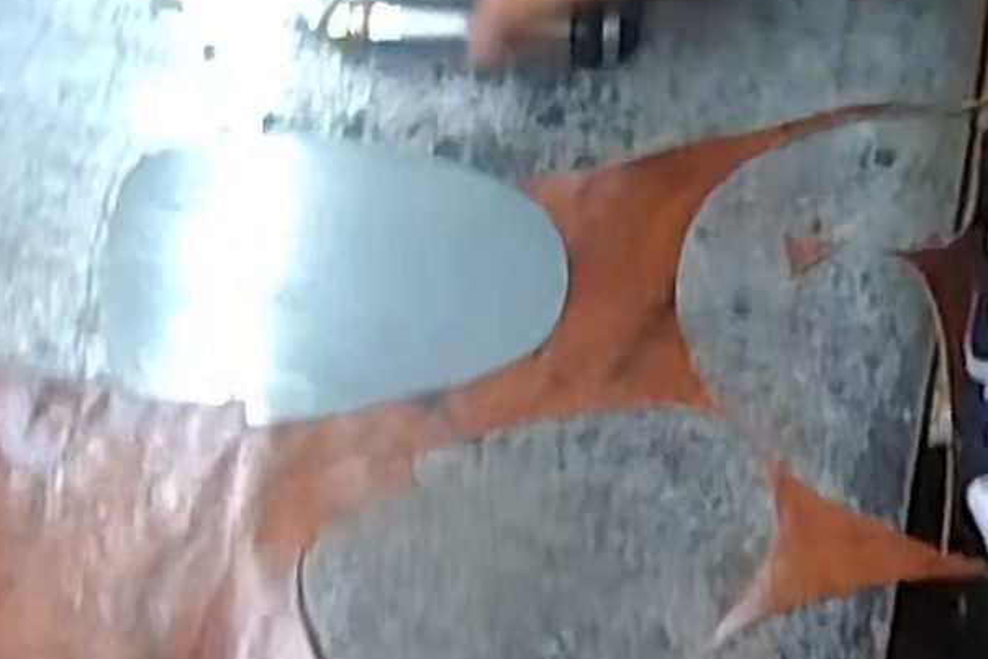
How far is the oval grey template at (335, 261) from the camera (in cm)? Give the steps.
Edge pixels: (98, 279), (569, 279)
True span ≈ 17.3 cm
Span in pixels = 569 - 98 = 471 px
Focal length ≈ 1310 px
Distance from the camera = focal length × true span / span in pixels = 1310 × 17.3 / 471 = 48.1 cm
